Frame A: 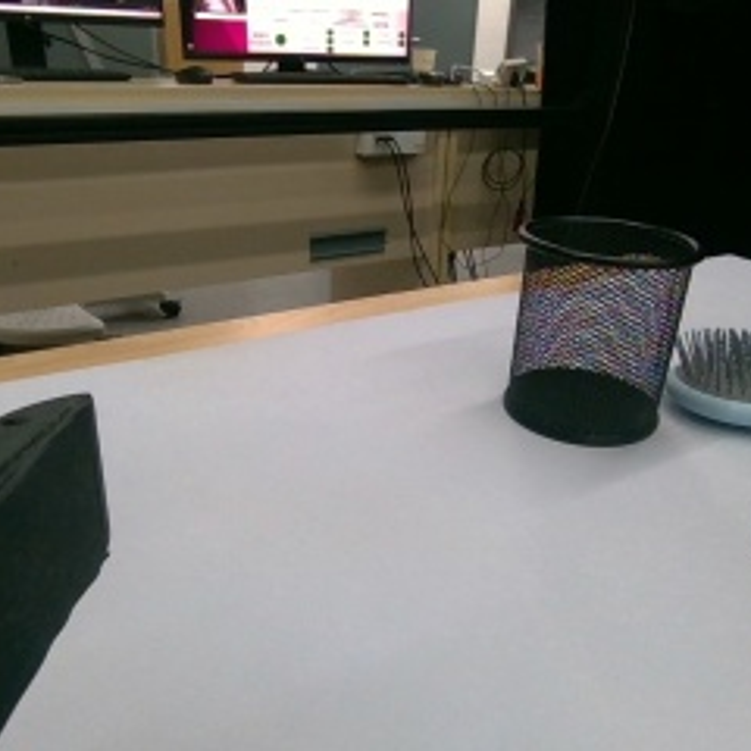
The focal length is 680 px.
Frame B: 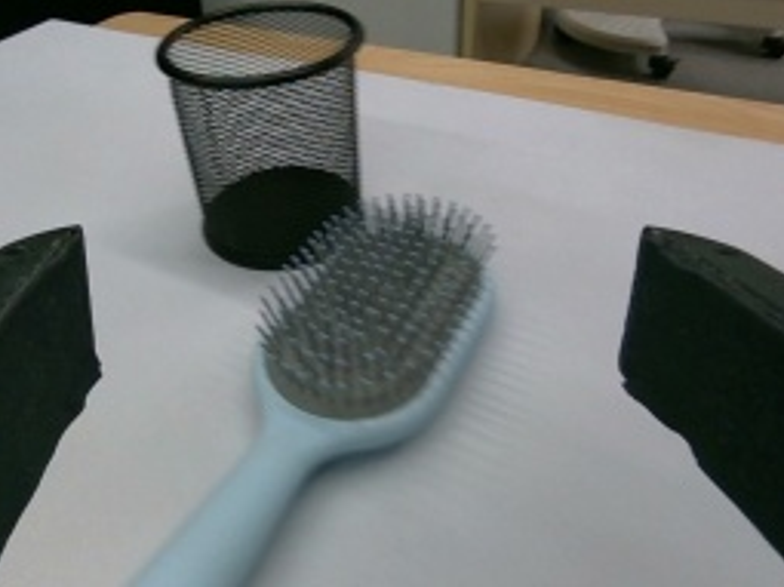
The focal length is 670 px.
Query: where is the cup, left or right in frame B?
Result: left
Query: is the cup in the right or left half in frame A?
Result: right
